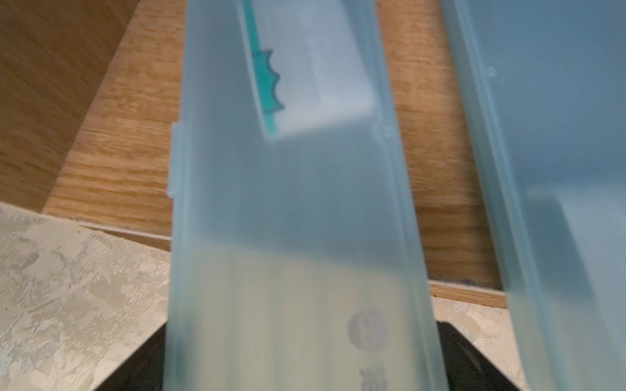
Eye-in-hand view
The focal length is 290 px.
[request] Point (463, 176) is how far from the camera?
[reply] 4.4 inches
[request] does point (528, 163) exceed 6 inches in distance from the camera
Write 1 for yes and 0 for no.
[reply] 0
[request] Next, the distance between point (133, 18) and point (58, 45).
[reply] 1.7 inches
[request] Which is nearer in depth, point (98, 330) or point (574, 303)?
[reply] point (574, 303)
[request] How far is point (398, 20) from where the picture was taken?
[reply] 5.3 inches
[request] Given point (133, 18) and point (58, 45), return the one farther from the camera.
[reply] point (133, 18)
